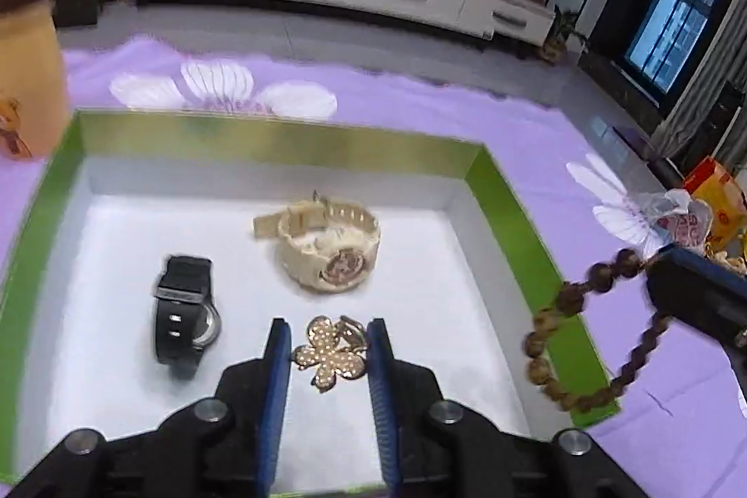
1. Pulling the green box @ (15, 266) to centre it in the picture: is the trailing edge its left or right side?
left
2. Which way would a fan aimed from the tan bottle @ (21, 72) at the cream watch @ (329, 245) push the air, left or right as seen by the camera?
right
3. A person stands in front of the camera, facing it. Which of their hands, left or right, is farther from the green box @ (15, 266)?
left
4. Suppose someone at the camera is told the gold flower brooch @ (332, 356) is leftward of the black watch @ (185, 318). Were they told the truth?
no
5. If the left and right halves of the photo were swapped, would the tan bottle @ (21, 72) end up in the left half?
no
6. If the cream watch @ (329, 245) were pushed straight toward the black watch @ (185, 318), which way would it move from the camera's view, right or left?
left
